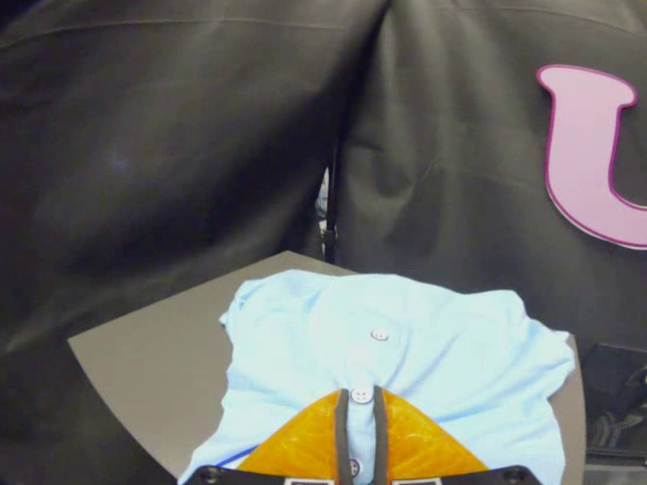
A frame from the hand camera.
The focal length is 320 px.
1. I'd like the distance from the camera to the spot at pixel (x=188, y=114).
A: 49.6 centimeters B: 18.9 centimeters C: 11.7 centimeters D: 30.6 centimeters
D
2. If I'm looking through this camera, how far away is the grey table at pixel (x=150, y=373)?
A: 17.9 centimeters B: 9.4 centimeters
A
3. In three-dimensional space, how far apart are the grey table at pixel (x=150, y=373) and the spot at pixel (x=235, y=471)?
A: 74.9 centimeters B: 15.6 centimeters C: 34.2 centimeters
B
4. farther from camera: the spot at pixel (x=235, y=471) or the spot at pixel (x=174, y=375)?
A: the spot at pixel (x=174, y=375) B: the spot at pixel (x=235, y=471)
A
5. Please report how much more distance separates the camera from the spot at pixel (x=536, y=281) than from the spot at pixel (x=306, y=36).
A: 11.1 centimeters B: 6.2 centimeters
B
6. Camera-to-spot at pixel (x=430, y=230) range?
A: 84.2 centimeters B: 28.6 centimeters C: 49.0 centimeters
C
